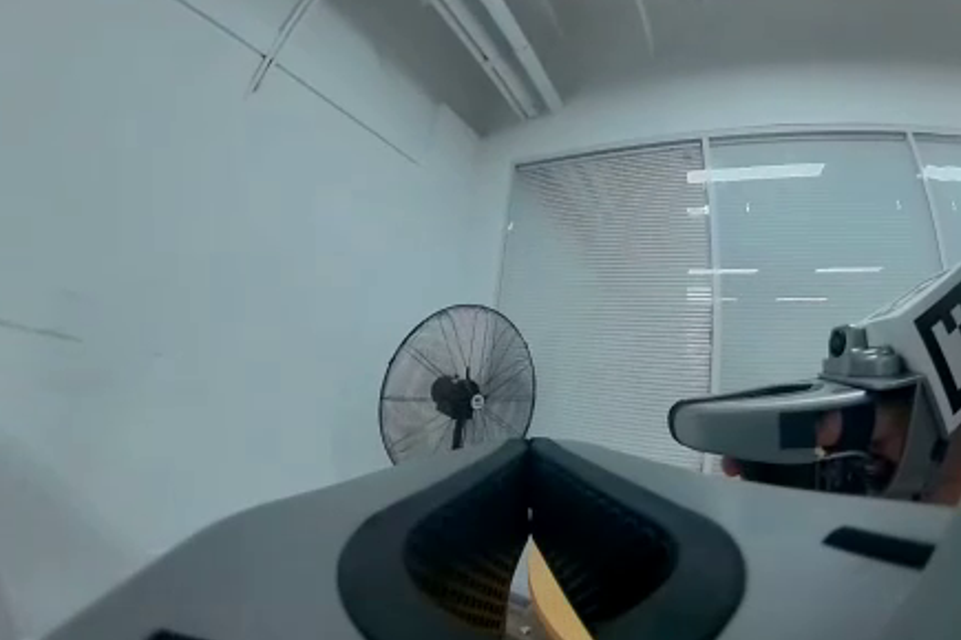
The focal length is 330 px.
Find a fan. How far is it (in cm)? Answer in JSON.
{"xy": [462, 382], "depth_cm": 139.2}
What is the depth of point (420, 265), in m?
1.767
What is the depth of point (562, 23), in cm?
222.6
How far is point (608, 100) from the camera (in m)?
1.933
